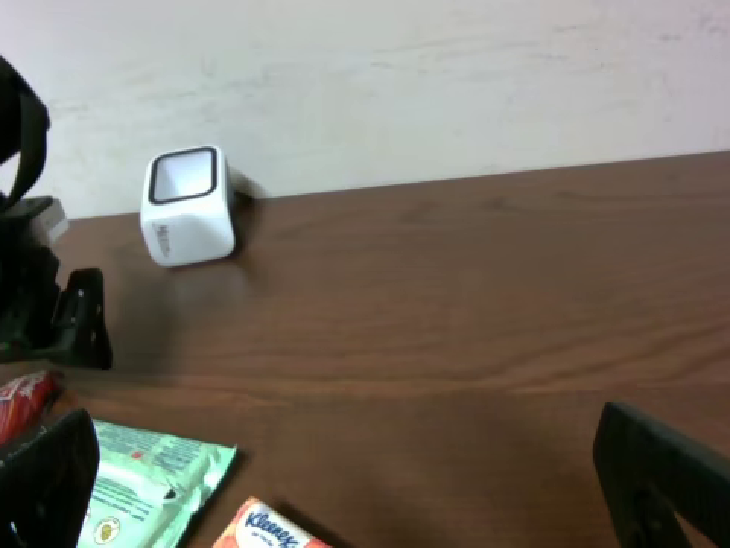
The vertical component of the teal packet's offset from the gripper axis, in the wrist image, is 13.5 cm down.
Counting only the direction the gripper points, the teal packet is ahead of the jaw tips by 12.4 cm.
The arm's lateral step to align the jaws with the teal packet is 9.8 cm to the left.
